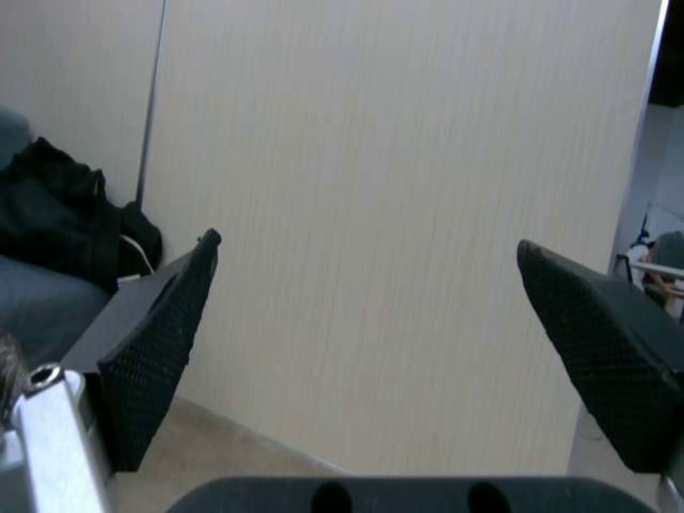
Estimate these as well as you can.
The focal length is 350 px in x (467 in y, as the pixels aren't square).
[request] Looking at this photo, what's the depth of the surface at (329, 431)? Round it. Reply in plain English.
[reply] It's about 97 centimeters away.
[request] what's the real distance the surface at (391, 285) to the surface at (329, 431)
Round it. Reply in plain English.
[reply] Just about 35 centimeters.
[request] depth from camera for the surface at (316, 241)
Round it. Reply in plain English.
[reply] Around 95 centimeters.
